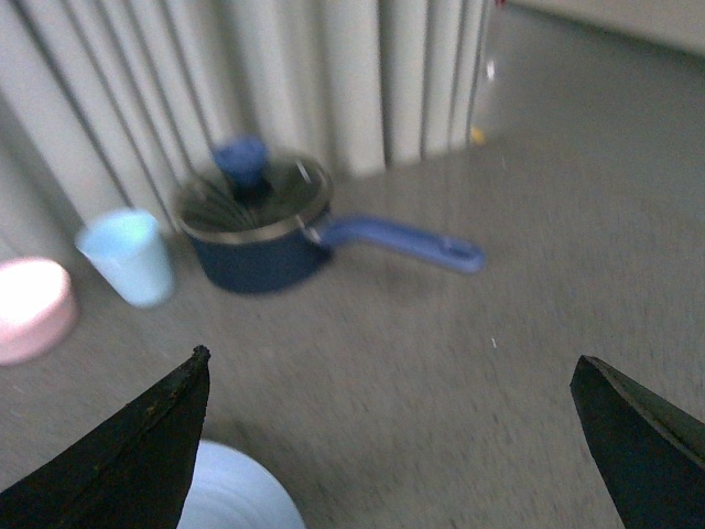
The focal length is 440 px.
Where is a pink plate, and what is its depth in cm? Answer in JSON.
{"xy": [38, 302], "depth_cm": 49.3}
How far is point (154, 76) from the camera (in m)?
0.46
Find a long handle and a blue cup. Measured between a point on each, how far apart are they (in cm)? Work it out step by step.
Long handle: at (444, 250), depth ≈ 40.9 cm
Blue cup: at (121, 243), depth ≈ 48.9 cm
Difference across the image ≈ 34.5 cm
Depth difference = 48.9 - 40.9 = 8.0 cm
Total distance = √(difference across the image² + depth difference²) = √(34.5² + 8.0²) = 35.4 cm
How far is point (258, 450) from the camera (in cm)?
36.2
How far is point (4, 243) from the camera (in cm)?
48.4
